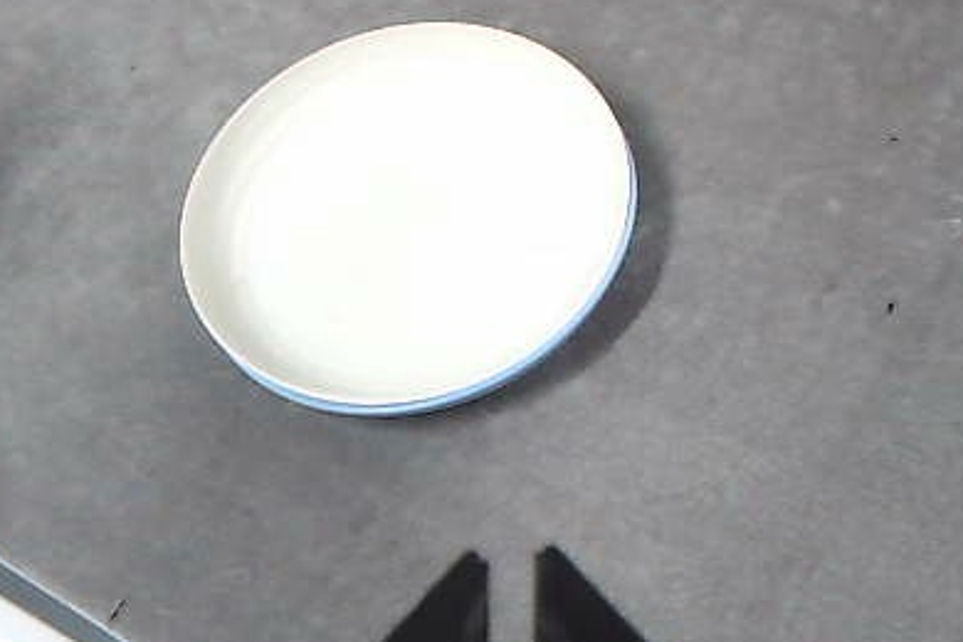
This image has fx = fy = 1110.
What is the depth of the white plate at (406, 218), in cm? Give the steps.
Actual size: about 19.8 cm
Edge pixels: (251, 374), (564, 61)
Size in the image = sqrt((564 - 251)^2 + (374 - 61)^2) = 443 px
Depth = focal length * actual size / size in the image = 1110 * 19.8 / 443 = 49.6 cm
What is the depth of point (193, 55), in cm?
61.9
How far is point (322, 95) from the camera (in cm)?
56.0
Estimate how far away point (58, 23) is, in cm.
66.1
